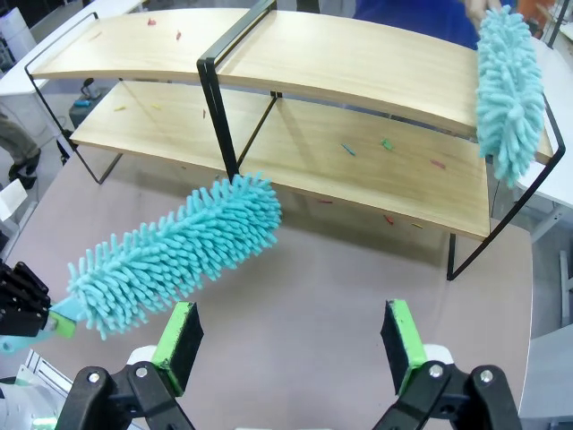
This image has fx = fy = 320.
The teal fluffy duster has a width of 3.6in.
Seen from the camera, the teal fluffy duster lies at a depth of 13.7in.
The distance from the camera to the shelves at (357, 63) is 13.1in.
